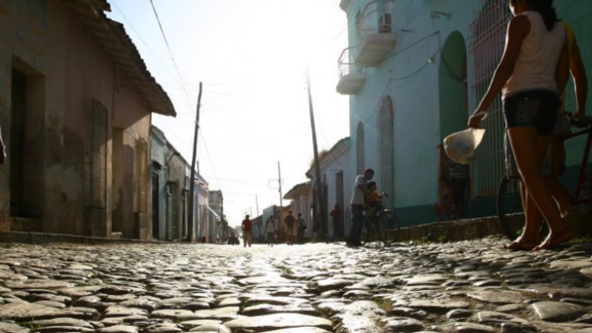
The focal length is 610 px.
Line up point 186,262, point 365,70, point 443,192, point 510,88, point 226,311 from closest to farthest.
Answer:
point 226,311
point 510,88
point 186,262
point 443,192
point 365,70

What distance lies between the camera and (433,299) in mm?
2747

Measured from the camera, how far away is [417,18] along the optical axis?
13276 mm

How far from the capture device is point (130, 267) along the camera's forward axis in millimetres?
4938

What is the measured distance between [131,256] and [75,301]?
3.94 meters

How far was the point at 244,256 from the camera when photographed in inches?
323

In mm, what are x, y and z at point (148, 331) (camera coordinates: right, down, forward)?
(-523, 585, 2157)

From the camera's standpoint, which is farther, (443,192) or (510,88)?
(443,192)

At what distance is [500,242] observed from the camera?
19.9 feet

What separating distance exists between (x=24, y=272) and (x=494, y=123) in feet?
25.2

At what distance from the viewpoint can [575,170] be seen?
22.2 ft

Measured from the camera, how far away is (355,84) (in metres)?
19.4

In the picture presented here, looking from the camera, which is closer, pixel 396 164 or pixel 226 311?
pixel 226 311

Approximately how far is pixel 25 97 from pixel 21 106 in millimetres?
178

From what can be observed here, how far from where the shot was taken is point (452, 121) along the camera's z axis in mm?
11599

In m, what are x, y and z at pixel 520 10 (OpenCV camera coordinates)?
(1.61, -1.12, 4.34)

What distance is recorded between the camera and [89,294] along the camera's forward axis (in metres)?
3.11

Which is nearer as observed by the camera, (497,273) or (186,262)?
(497,273)

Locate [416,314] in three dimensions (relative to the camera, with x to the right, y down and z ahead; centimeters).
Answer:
(47, 58, 239)

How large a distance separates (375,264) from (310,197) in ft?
109

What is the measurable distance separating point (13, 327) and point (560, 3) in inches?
286

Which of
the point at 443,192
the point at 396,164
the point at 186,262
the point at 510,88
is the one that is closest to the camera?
the point at 510,88

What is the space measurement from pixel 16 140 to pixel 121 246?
2.31 metres
